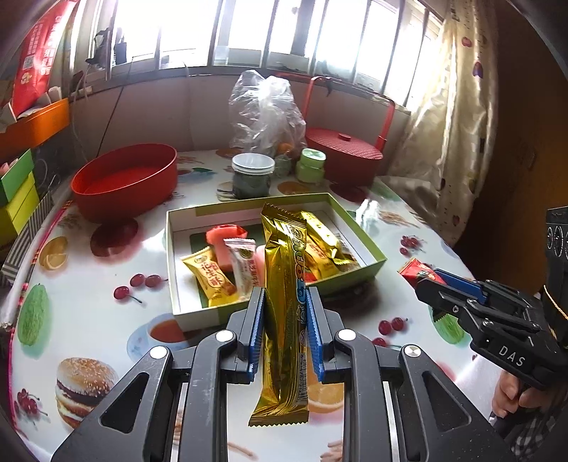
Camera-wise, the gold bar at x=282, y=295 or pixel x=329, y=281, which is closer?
the gold bar at x=282, y=295
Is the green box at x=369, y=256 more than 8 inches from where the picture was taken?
yep
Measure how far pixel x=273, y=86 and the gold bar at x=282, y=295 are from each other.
around 16.3 inches
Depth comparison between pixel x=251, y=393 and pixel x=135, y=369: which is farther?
pixel x=251, y=393
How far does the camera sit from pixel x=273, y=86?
around 14.0 inches
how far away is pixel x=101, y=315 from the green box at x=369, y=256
around 13.2 inches
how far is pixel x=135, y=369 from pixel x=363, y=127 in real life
around 30.8 inches
